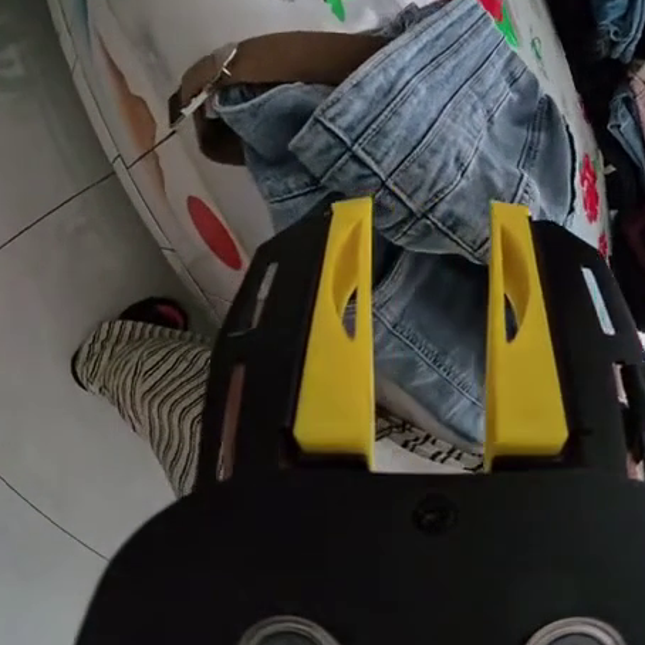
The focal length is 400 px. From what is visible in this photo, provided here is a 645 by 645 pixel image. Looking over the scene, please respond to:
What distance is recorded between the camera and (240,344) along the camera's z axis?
0.087 metres

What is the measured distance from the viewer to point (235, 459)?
0.238ft

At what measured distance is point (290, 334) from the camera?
0.283 feet

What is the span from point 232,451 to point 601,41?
41.69 inches

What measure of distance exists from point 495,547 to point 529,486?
0.035ft

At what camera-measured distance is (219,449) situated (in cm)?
7.5

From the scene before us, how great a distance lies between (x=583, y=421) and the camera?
0.062 metres

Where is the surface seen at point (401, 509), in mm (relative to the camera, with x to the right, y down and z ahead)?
(10, 28, 56)

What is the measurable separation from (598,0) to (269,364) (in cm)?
94.2

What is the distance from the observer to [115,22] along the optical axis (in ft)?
0.936

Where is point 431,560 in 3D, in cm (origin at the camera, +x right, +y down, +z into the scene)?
(1.2, 3.4, 5.1)

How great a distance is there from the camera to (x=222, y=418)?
7.8 centimetres

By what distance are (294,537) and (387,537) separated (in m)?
0.013

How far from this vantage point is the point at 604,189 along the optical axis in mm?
886

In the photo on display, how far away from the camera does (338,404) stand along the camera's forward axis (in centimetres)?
7.6

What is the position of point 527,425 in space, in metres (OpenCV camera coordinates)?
(0.034, 0.020, 0.065)

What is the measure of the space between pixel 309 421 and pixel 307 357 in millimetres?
13
